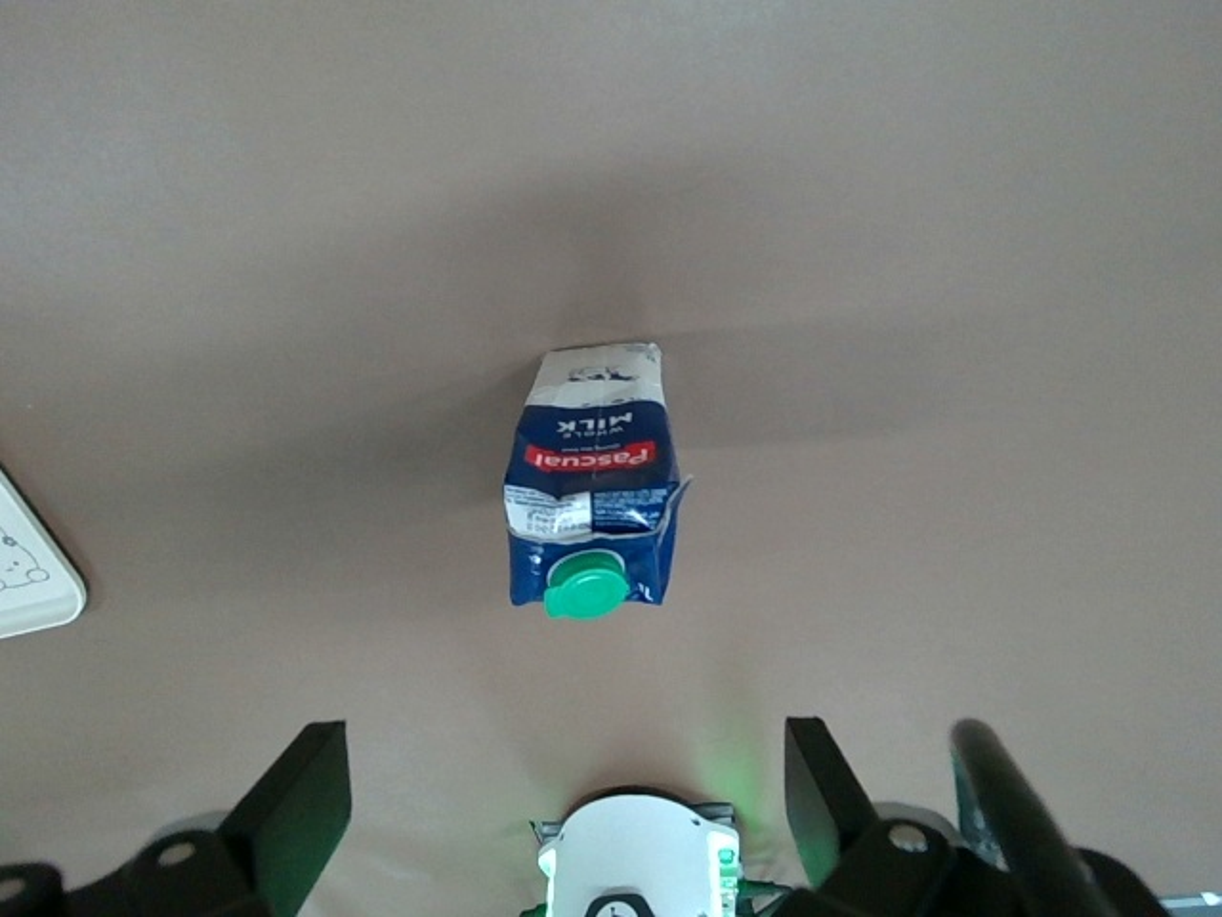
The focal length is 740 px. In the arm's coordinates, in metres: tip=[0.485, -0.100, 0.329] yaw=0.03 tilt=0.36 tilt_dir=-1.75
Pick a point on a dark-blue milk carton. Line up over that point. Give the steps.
Dark-blue milk carton: at (592, 478)
Going straight down, the gripper lands at: (633, 317)
Error right in the image ≈ -0.008 m
Error up in the image ≈ -0.016 m
Image right, in the arm's axes = (cos(yaw), sin(yaw)) = (cos(0.03), sin(0.03)) = (1.000, 0.030)
Image up, in the arm's axes = (-sin(yaw), cos(yaw)) = (-0.030, 1.000)
Move = error right × image right + error up × image up = -0.008 × (1.000, 0.030) + (-0.016) × (-0.030, 1.000) = (-0.008, -0.016) m
New position = tip + move = (0.485, -0.100) + (-0.008, -0.016) = (0.477, -0.116) m
Length of the move = √((-0.008)² + (-0.016)²) = 0.018 m
Lined up before the move (within 0.02 m)? 0.018 < 0.02, so yes
